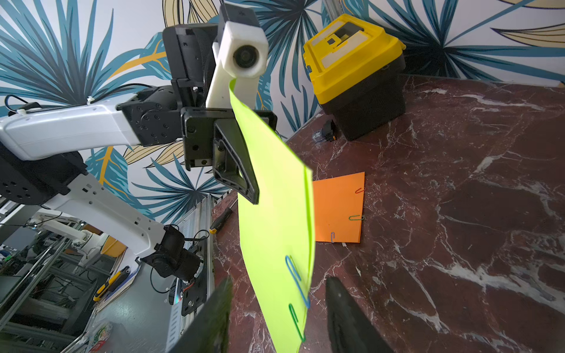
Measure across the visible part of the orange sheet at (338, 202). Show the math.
Real size: about 14.3 cm
Edge pixels: (338, 176), (338, 242)
Apparent size = 242 - 176 = 66 px
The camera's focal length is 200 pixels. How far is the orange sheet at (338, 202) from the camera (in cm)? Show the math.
Distance from the camera = focal length * real size / apparent size = 200 * 14.3 / 66 = 43.3 cm
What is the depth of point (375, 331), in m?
0.063
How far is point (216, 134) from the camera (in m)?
0.190
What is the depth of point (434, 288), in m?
0.251
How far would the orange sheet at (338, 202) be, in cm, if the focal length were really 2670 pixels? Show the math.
Distance from the camera = focal length * real size / apparent size = 2670 * 14.3 / 66 = 578.5 cm
